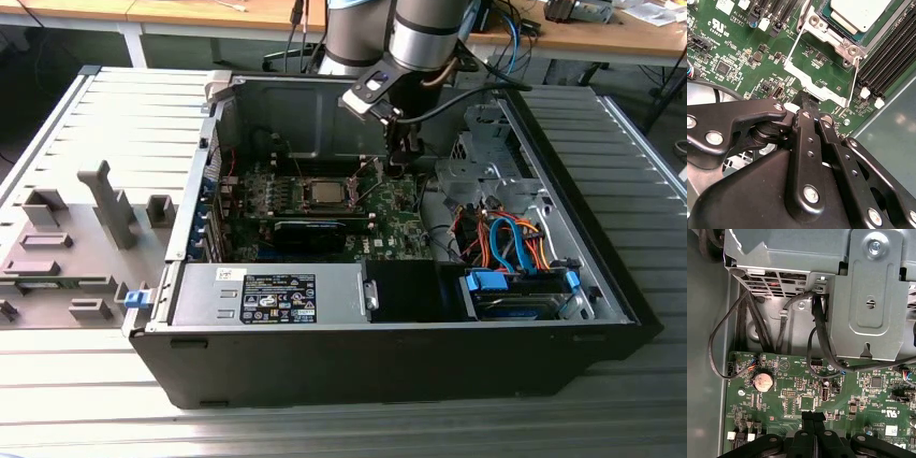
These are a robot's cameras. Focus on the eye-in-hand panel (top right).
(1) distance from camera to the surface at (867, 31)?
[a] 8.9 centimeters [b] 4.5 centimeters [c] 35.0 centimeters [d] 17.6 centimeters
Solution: d
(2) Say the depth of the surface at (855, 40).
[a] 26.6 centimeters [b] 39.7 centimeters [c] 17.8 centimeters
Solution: c
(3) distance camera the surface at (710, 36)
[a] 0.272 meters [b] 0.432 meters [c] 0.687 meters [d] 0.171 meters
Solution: d
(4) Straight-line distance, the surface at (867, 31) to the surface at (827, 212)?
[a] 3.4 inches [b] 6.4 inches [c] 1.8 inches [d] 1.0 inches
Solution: b
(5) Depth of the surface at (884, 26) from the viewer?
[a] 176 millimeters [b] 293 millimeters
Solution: a
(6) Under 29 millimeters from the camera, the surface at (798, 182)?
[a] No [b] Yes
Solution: a
